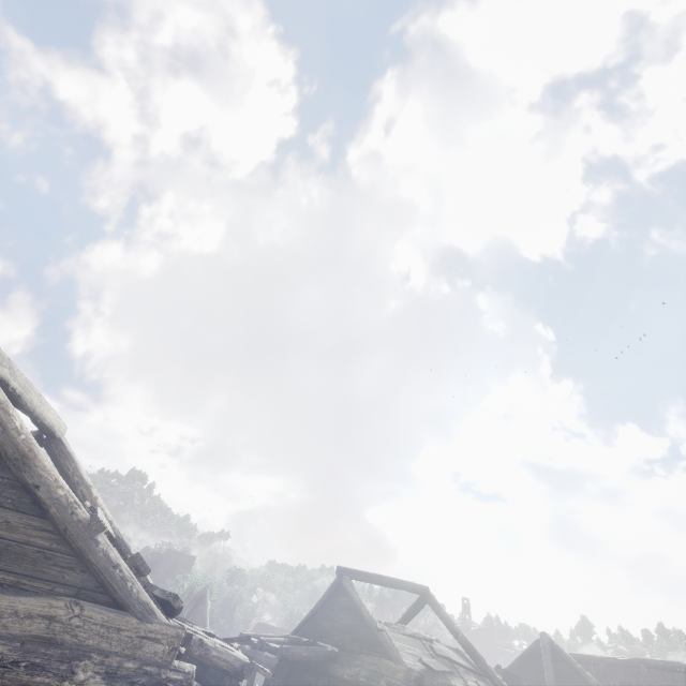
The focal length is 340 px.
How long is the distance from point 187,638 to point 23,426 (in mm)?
3831

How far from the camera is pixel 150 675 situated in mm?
4160

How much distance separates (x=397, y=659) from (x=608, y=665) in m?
19.0

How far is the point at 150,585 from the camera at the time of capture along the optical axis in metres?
5.98

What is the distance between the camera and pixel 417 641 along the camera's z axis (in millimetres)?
12977

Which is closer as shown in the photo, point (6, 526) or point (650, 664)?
point (6, 526)

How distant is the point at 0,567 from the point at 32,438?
1.54 meters

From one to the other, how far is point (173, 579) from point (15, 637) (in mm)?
51794

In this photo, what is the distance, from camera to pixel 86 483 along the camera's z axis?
27.7 feet

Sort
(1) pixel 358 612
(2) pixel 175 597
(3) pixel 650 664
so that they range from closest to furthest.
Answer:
1. (2) pixel 175 597
2. (1) pixel 358 612
3. (3) pixel 650 664

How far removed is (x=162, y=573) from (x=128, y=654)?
51304mm

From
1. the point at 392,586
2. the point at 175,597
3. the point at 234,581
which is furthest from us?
the point at 234,581

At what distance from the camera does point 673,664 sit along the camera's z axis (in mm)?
18609

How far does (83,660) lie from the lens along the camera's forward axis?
3969 mm

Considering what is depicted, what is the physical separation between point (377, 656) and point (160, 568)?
43856 millimetres

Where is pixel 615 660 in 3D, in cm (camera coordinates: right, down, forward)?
(1624, 1892, 2042)

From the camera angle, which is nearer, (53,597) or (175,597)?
(53,597)

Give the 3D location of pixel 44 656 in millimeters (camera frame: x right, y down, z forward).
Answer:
(-3340, 3508, 3838)

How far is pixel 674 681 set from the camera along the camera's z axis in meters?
18.3

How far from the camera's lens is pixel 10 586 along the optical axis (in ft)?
13.5

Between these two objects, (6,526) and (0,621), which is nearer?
(0,621)

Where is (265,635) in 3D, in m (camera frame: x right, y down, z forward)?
(-3.77, 14.17, 16.64)

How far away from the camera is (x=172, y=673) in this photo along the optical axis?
4289 mm
